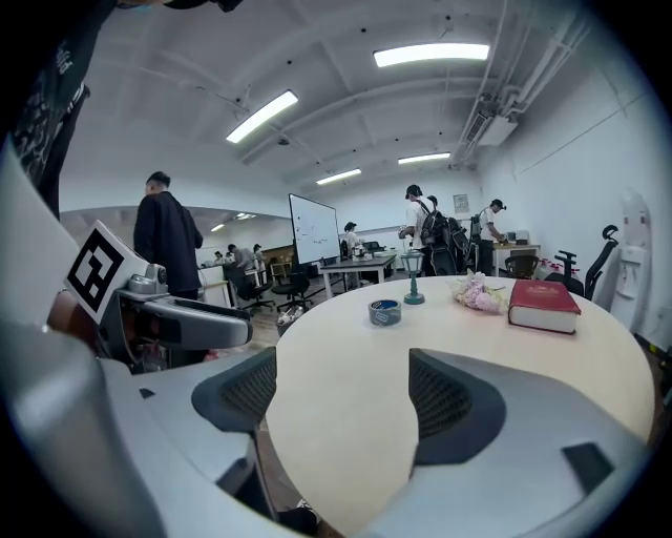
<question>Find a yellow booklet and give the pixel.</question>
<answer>Not in view</answer>
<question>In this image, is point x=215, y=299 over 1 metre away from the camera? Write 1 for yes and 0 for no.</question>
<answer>1</answer>
